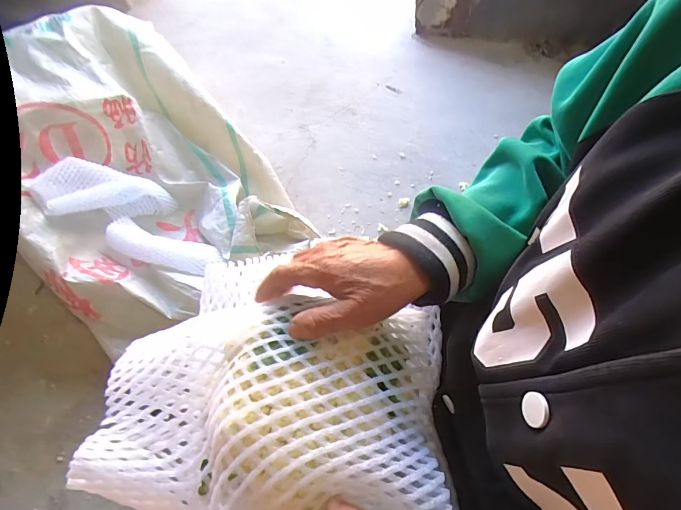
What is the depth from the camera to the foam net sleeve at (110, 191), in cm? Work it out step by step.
Edges: (28, 191), (173, 198)
True span parallel to the image plane ≈ 33.9 cm
Span in the image = √((173 - 28)² + (198 - 191)²) = 145 px
Focal length ≈ 390 px
Depth = focal length · true span / span in the image = 390 · 33.9 / 145 = 91.2 cm
